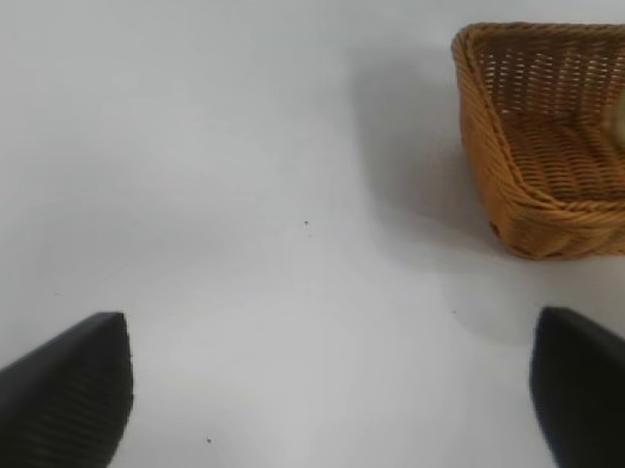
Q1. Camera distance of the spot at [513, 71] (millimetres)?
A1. ~493 mm

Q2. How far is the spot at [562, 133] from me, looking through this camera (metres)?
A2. ~0.509 m

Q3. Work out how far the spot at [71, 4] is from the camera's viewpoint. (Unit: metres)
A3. ~0.605 m

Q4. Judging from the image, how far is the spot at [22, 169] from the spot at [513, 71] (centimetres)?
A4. ~38.4 cm

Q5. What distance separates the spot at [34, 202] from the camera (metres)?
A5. ~0.445 m

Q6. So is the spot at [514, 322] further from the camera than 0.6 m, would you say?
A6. no

